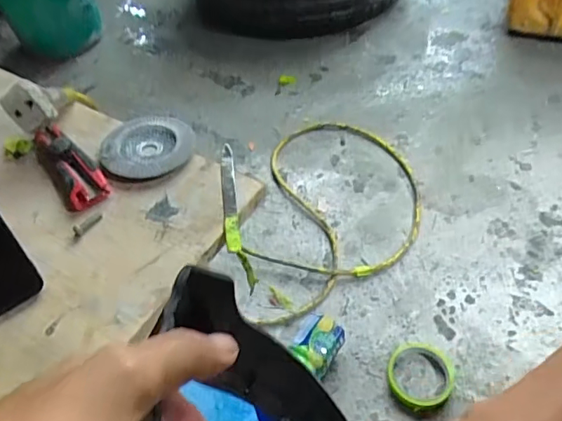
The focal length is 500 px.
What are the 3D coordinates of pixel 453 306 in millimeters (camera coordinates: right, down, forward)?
(271, 151, 790)

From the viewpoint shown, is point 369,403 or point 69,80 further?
point 69,80

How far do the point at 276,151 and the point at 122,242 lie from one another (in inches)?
24.64

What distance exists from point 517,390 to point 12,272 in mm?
371

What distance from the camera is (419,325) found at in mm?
778

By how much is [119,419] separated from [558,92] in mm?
1175

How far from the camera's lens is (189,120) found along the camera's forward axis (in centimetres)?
116.4

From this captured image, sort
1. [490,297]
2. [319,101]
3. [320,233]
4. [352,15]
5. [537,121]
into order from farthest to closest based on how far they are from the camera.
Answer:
[352,15] > [319,101] > [537,121] > [320,233] > [490,297]

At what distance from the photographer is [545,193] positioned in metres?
0.914

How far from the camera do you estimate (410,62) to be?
1190mm

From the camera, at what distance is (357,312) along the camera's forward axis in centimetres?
79.8

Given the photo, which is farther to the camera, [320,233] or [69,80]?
[69,80]

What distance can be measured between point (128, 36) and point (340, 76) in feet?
2.024

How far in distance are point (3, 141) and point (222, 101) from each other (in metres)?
0.708

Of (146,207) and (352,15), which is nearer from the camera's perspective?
(146,207)

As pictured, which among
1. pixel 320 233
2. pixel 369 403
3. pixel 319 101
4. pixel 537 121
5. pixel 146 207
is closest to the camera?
pixel 146 207

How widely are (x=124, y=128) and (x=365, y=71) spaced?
797 millimetres

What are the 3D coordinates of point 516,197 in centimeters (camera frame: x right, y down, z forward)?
(42.6, -2.3, 90.9)

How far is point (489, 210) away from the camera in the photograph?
0.890 m

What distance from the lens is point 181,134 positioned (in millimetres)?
520

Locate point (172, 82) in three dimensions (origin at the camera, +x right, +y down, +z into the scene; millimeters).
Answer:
(-265, -315, 1214)

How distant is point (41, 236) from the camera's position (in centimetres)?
44.9

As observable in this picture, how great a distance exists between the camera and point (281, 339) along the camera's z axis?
2.531 ft
